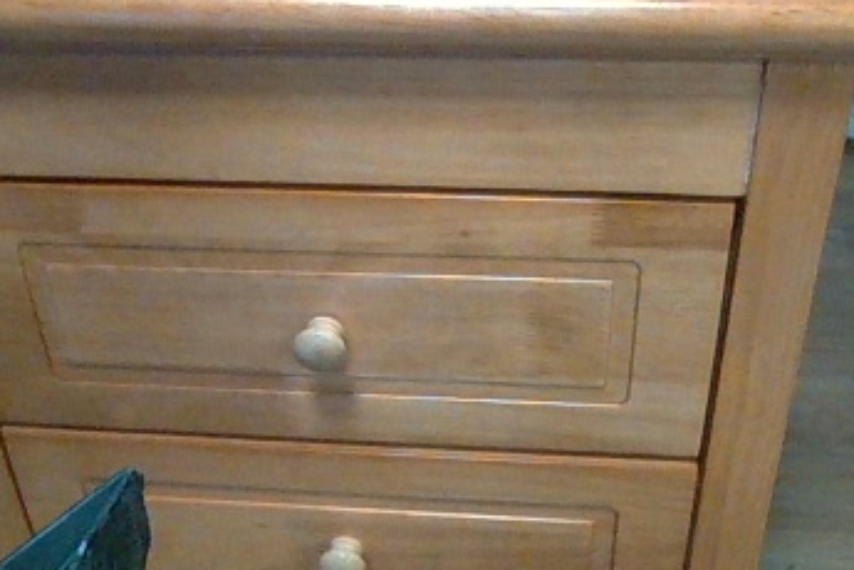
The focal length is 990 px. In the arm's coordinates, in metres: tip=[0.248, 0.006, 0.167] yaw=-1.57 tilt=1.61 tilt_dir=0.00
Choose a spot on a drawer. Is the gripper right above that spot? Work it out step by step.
Drawer: at (157, 318)
Going straight down, the gripper lands: below the image
Offset right in the image: about -0.159 m
Offset up in the image: about 0.336 m
Image right, in the arm's axes = (cos(yaw), sin(yaw)) = (cos(-1.57), sin(-1.57)) = (0.001, -1.000)
Image up, in the arm's axes = (-sin(yaw), cos(yaw)) = (1.000, 0.001)
Move = offset right * image right + offset up * image up = -0.159 * (0.001, -1.000) + 0.336 * (1.000, 0.001) = (0.336, 0.159) m
New position = tip + move = (0.248, 0.006) + (0.336, 0.159) = (0.584, 0.165) m
Distance to move = sqrt(0.336^2 + 0.159^2) = 0.372 m
Lined up (within 0.02 m)? 0.372 >= 0.02, so no
